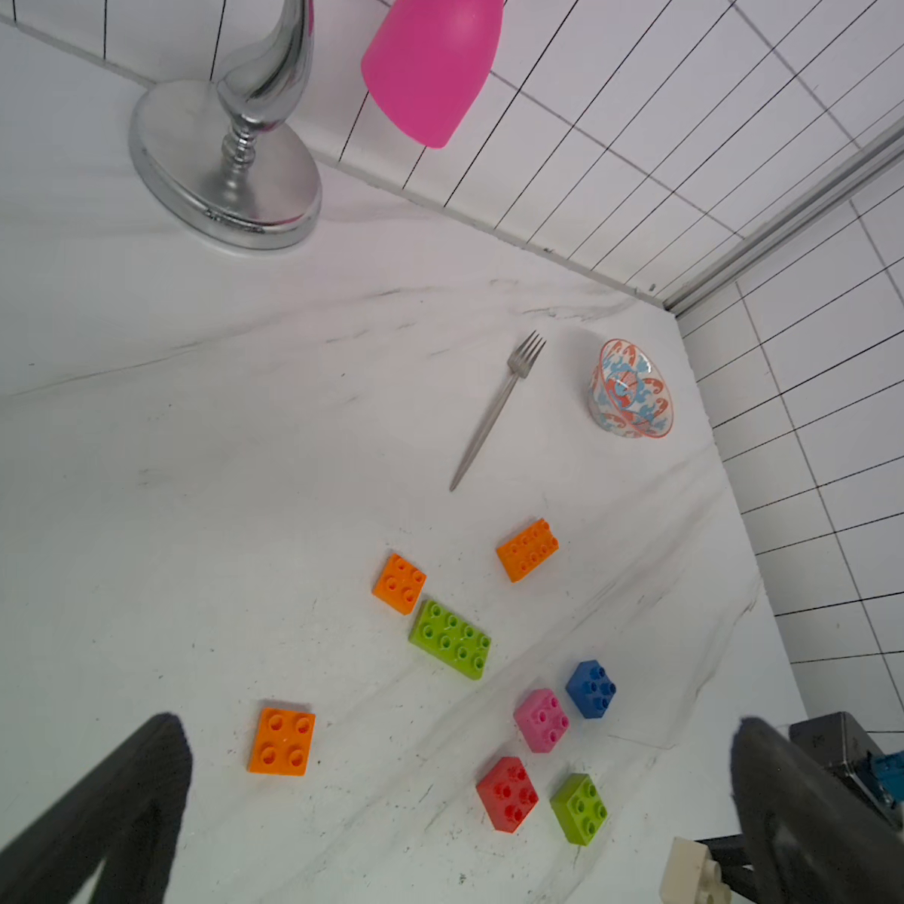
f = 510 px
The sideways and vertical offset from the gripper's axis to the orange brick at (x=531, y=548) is 6.3 centimetres to the right and 19.5 centimetres down.
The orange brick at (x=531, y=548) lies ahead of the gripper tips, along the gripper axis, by 31.8 centimetres.
